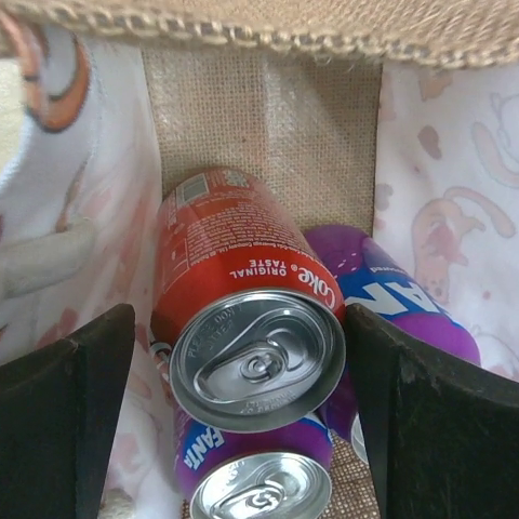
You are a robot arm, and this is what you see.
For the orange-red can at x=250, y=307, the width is 5.5 cm.
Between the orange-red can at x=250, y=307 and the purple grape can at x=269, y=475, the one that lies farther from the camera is the purple grape can.
